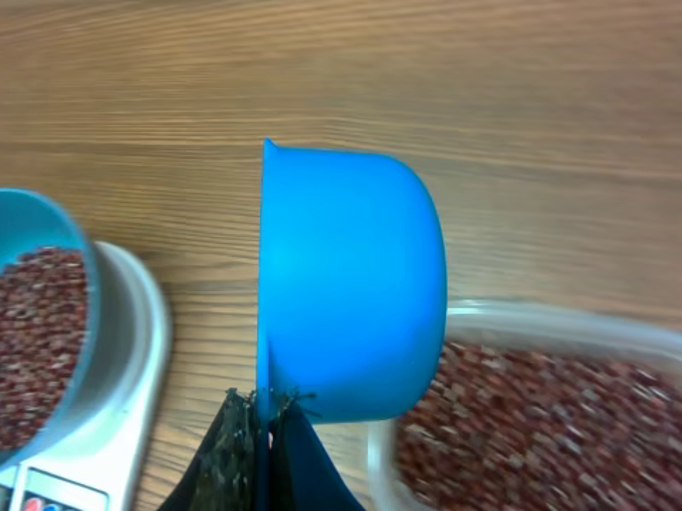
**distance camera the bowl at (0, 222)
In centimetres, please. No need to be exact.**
roughly 30 centimetres

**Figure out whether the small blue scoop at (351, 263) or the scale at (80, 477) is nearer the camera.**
the small blue scoop

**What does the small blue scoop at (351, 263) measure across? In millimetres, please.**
roughly 45 millimetres

